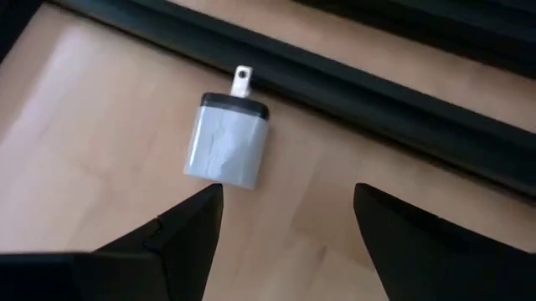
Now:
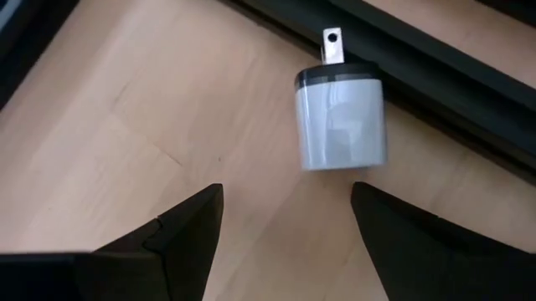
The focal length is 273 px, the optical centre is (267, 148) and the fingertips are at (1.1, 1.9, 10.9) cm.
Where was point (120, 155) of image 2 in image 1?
[48, 178]
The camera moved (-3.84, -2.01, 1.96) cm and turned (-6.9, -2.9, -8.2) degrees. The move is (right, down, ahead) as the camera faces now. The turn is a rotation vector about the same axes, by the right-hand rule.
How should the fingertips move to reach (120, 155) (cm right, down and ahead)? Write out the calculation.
In image 1: (48, 178)
Lens distortion: small
Corrected for the turn = (48, 178) rotated by (6.9, 2.9, 8.2) degrees = (70, 115)
Shift in x = 70 − 120 = -50 px
Pixels from centre = 70 − 267 = -197 px
Depth = (focal length × move right − pixels from centre × move ahead) / shift = (273 × (-3.84) − (-197) × 1.96) / (-50) = (-1048.32 − (-386.12)) / (-50) = -662.2 / (-50) = 13.2 cm
Right of the camera = (x − centre x) × depth / focal length = (120 − 267) × 13.2 / 273 = -7.1 cm
Down from the camera = (y − centre y) × depth / focal length = (155 − 148) × 13.2 / 273 = 0.3 cm
From the fingertips = (right, down, depth) − fingertips = (-7.1, 0.3, 13.2) − (1.1, 1.9, 10.9) = (-8.2, -1.6, 2.3) cm
Is that point where the fingertips would close? no
